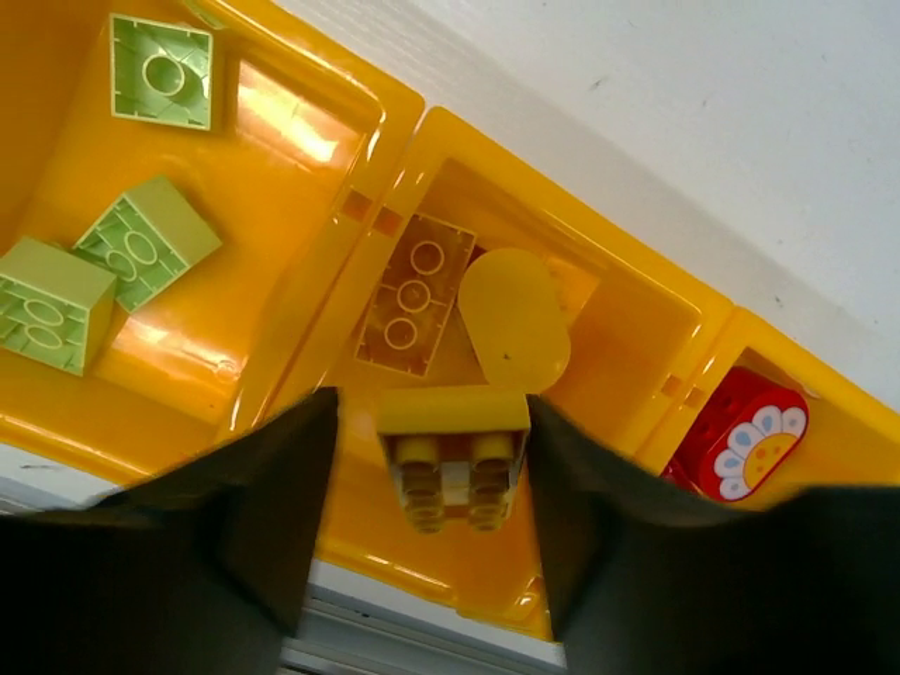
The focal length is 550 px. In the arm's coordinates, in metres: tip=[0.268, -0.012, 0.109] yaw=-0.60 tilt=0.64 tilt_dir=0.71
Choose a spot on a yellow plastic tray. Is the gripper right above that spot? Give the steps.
Yellow plastic tray: at (248, 301)
Spot straight below the gripper: (427, 404)
Gap right in the image ≈ -0.061 m
Gap up in the image ≈ 0.011 m
Image right, in the arm's axes = (cos(yaw), sin(yaw)) = (cos(-0.60), sin(-0.60)) = (0.825, -0.565)
Image up, in the arm's axes = (-sin(yaw), cos(yaw)) = (0.565, 0.825)
Move = gap right · image right + gap up · image up = -0.061 · (0.825, -0.565) + 0.011 · (0.565, 0.825) = (-0.044, 0.044) m
New position = tip + move = (0.268, -0.012) + (-0.044, 0.044) = (0.224, 0.032) m
Distance to move = √((-0.044)² + 0.044²) = 0.062 m
Lined up (within 0.02 m)? 0.062 ≥ 0.02, so no
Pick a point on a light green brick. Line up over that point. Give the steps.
Light green brick: at (54, 296)
Spot straight below the gripper: (427, 404)
Gap right in the image ≈ -0.118 m
Gap up in the image ≈ 0.021 m
Image right, in the arm's axes = (cos(yaw), sin(yaw)) = (cos(-0.60), sin(-0.60)) = (0.825, -0.565)
Image up, in the arm's axes = (-sin(yaw), cos(yaw)) = (0.565, 0.825)
Move = gap right · image right + gap up · image up = -0.118 · (0.825, -0.565) + 0.021 · (0.565, 0.825) = (-0.085, 0.084) m
New position = tip + move = (0.268, -0.012) + (-0.085, 0.084) = (0.183, 0.072) m
Distance to move = √((-0.085)² + 0.084²) = 0.120 m
Lined up already (within 0.02 m)? 0.120 ≥ 0.02, so no
